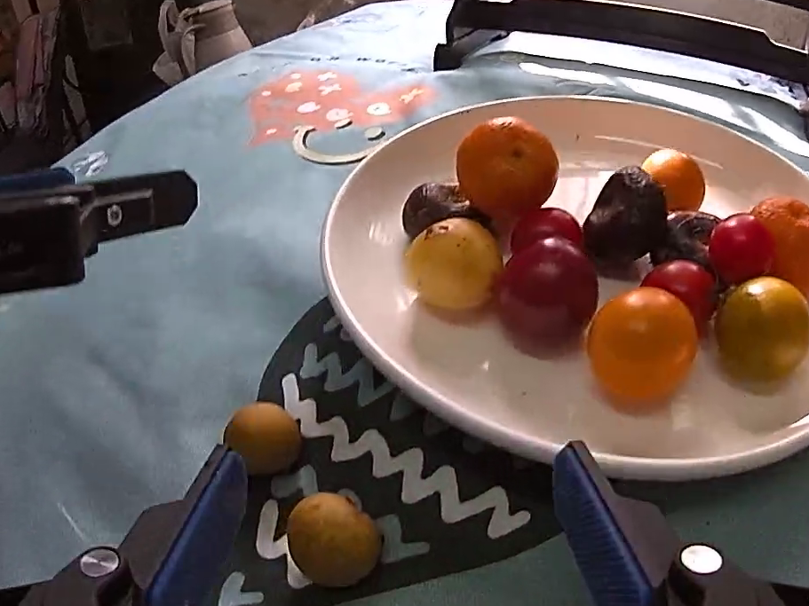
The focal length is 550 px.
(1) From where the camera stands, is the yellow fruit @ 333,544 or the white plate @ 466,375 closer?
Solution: The yellow fruit.
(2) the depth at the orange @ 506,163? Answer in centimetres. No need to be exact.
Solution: 22 centimetres.
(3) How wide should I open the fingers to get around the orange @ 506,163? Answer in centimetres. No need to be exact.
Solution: 4 centimetres.
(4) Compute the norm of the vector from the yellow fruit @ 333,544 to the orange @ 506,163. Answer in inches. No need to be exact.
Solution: 6 inches.
